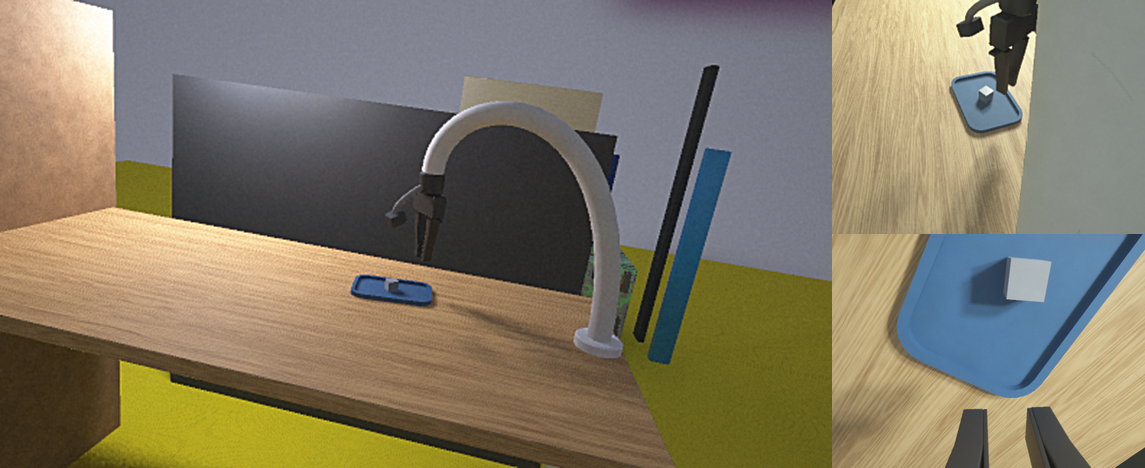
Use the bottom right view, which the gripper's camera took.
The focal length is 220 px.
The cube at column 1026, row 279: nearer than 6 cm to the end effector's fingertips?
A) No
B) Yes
A)
